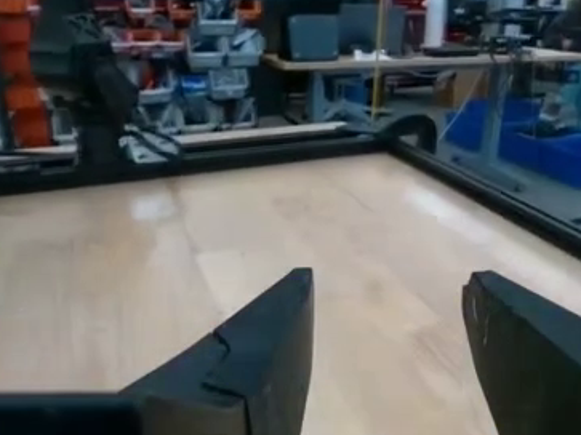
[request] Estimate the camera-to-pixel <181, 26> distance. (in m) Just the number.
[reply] 2.03
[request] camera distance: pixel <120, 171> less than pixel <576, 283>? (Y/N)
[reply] N.
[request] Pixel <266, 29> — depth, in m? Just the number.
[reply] 2.14
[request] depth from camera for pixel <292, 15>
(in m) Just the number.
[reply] 2.07
